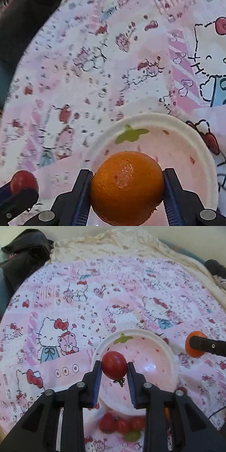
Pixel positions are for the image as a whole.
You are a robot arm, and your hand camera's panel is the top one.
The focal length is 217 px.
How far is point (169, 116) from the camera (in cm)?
24.5
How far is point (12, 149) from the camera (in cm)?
42.9
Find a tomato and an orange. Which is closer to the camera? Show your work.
Tomato: pixel (23, 180), depth: about 19.0 cm
Orange: pixel (128, 187), depth: about 9.9 cm
Compare the depths: 9.9 < 19.0
Closer: orange
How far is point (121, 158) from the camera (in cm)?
10.9
